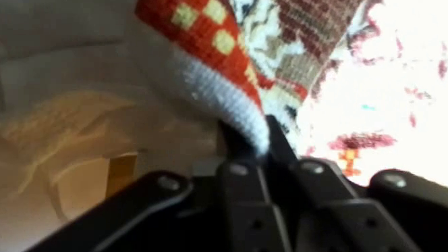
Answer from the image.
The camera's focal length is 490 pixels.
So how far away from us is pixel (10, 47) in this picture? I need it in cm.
26.6cm
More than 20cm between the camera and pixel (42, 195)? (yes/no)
yes
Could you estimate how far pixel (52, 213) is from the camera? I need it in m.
0.355m
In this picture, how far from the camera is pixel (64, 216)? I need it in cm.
36.0cm
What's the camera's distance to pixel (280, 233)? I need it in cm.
10.0cm
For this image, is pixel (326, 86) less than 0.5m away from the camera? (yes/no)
yes
